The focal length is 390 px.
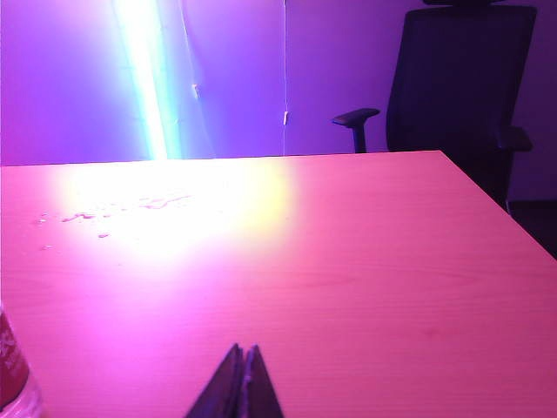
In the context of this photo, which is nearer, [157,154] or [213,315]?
[213,315]

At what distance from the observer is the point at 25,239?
490mm

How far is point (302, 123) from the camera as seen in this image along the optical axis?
1855mm

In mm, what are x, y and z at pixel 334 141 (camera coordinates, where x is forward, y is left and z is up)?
(1886, -244, 316)

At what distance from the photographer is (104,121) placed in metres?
1.870

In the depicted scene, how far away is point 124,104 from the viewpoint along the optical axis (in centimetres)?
183.9

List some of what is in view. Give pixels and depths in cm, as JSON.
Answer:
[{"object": "chair", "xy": [461, 87], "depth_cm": 140.5}]

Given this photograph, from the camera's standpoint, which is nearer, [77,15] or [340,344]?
[340,344]

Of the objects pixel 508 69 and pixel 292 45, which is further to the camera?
pixel 292 45

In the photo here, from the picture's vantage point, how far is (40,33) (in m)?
1.707

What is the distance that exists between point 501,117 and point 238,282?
4.194ft

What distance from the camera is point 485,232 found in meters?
0.453

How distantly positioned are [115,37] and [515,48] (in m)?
1.555

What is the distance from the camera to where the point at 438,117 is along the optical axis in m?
1.478

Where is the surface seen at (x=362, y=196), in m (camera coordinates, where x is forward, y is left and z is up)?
(0.554, -0.111, 0.016)

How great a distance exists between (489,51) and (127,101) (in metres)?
1.496

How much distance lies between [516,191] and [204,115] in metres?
1.605

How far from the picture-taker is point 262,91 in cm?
180.2
